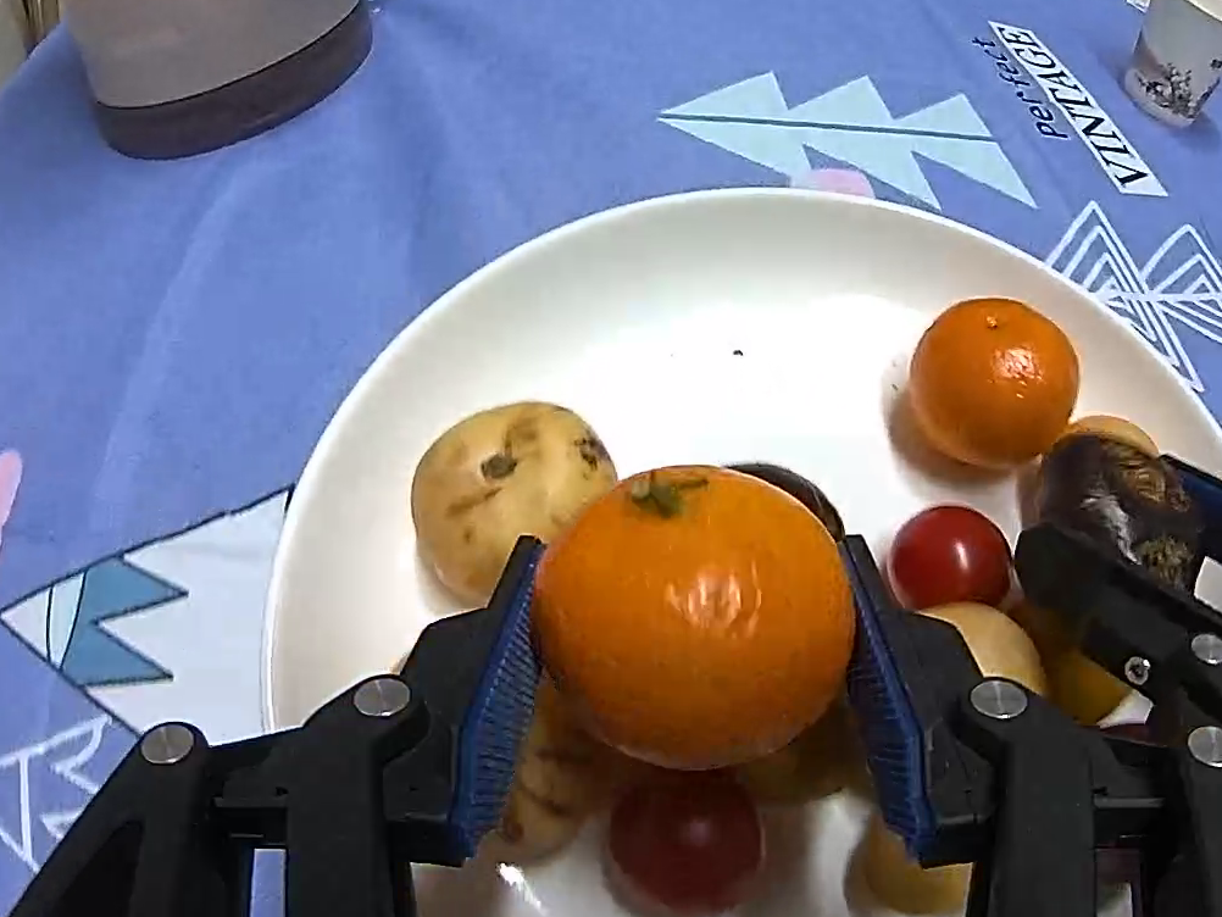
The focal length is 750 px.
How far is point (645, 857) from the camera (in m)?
0.12
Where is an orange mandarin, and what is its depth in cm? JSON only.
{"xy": [690, 610], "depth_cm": 9.1}
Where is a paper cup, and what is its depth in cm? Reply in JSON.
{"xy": [1184, 43], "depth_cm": 34.1}
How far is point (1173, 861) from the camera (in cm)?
5.4
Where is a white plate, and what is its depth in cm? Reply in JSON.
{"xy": [690, 268], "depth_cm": 22.2}
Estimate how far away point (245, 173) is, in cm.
27.2
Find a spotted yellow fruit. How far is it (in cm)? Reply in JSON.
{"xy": [507, 494], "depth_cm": 14.7}
